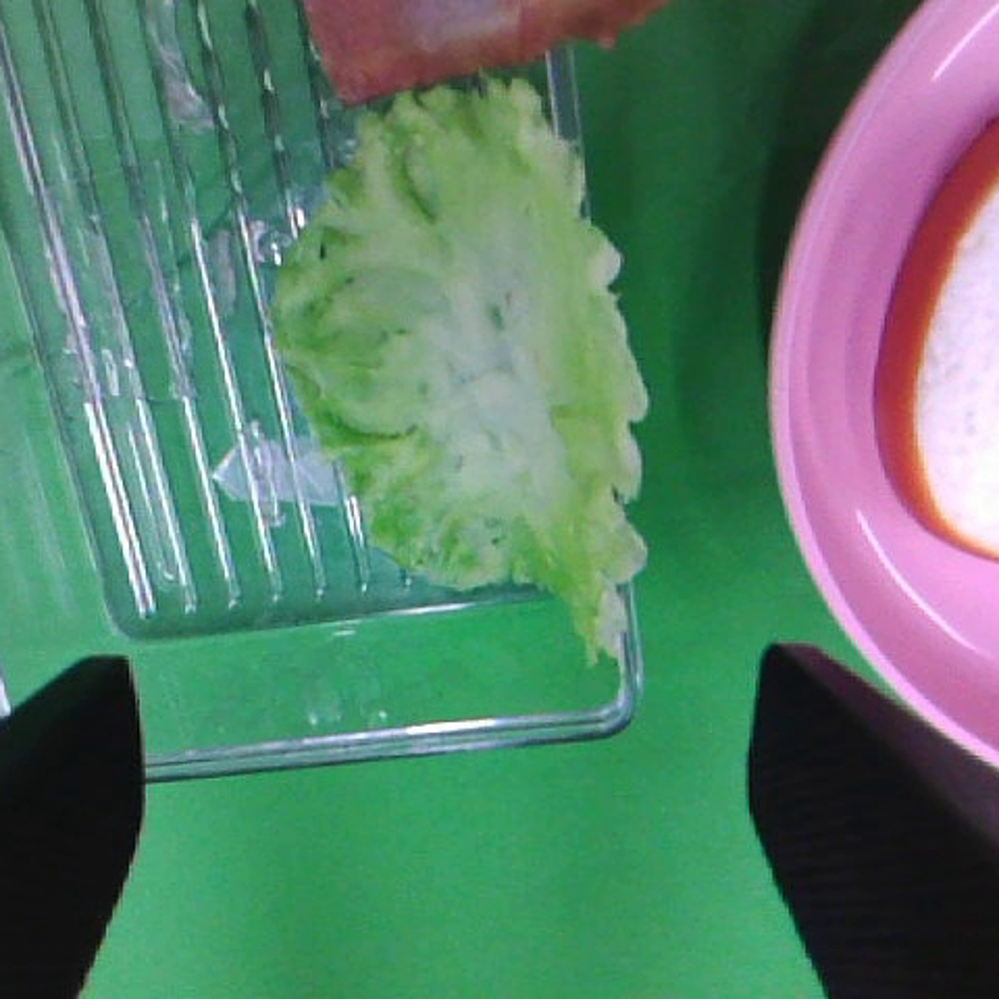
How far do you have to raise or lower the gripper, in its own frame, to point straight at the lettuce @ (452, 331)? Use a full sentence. Looking through the wrist camera, the vertical separation between the gripper's forward line and the lettuce @ (452, 331) is 1.9cm up.
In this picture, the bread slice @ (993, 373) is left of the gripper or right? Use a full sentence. From the hand's current position, the bread slice @ (993, 373) is to the right.
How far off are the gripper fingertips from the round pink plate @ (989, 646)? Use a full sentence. The distance from the fingertips to the round pink plate @ (989, 646) is 15.8cm.
